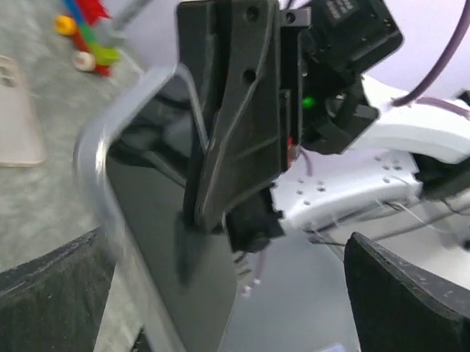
need to line the fingers up with the phone at pixel (2, 131), which way, left or right?
[a] right
[b] left
=> b
Teleop check — nudging the hand 60 cm forward, would it still be short of the phone at pixel (2, 131)?
[a] No
[b] Yes
=> a
